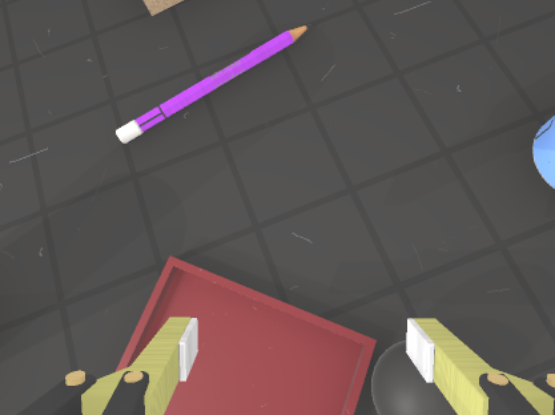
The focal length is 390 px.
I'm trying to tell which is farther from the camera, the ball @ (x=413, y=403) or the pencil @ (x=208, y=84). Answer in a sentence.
Between the ball @ (x=413, y=403) and the pencil @ (x=208, y=84), the one lying at greater depth is the pencil.
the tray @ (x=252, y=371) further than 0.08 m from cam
yes
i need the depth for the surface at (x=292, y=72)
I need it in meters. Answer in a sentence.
The camera is separated from the surface at (x=292, y=72) by 0.248 m.
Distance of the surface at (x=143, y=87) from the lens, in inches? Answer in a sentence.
The distance between the lens and the surface at (x=143, y=87) is 10.0 in.
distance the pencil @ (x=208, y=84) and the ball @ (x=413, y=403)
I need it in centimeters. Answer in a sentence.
From the pencil @ (x=208, y=84) to the ball @ (x=413, y=403) it is 20.1 cm.
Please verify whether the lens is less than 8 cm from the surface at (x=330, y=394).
no
